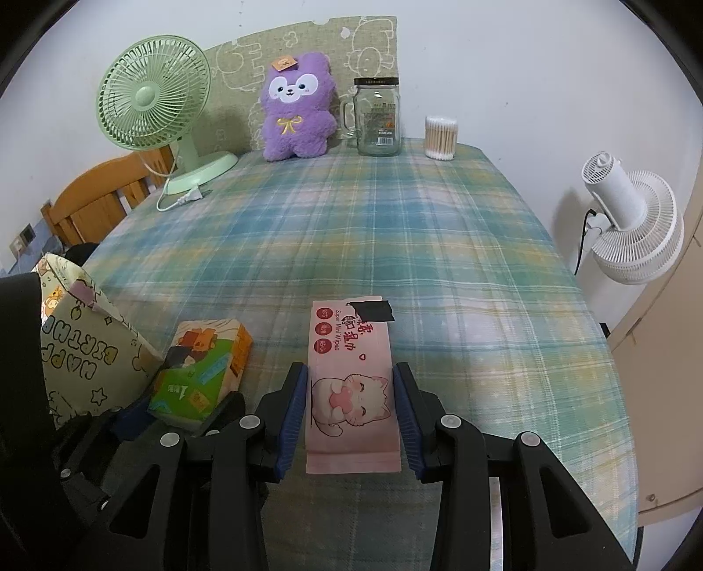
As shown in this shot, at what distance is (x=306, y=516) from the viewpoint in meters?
0.10

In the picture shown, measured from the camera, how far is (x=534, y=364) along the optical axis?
0.480 ft

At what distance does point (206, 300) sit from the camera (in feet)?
0.69

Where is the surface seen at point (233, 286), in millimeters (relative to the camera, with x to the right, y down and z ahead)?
(-99, -13, 218)

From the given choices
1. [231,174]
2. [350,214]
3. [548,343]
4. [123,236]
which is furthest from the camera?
[231,174]

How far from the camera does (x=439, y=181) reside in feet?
1.06

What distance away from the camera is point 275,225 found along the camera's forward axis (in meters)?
0.28

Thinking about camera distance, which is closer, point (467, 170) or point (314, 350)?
point (314, 350)

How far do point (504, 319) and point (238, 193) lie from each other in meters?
0.37

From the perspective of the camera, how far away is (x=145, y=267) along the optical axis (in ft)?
0.85

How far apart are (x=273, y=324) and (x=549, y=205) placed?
69.4cm

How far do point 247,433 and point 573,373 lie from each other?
0.651ft

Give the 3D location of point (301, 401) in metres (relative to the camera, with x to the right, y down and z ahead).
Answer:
(-0.019, 0.040, 0.103)

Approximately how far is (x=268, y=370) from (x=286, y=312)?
47 millimetres

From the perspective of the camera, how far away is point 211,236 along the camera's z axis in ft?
0.92

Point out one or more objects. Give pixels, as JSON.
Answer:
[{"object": "white fan", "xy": [632, 228]}]

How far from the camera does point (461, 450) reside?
0.06 metres

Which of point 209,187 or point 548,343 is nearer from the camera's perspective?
point 548,343
